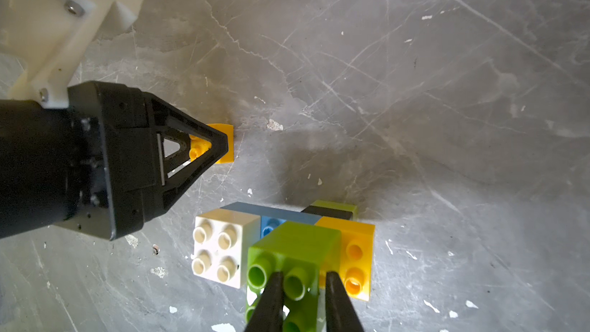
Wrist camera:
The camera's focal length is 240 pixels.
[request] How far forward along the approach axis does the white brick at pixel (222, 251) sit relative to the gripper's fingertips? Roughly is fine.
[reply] ~25 millimetres.
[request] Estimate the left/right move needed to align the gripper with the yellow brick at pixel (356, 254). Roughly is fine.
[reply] 25 millimetres right.
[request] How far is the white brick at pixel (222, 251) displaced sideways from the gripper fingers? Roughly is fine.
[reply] 42 millimetres left.
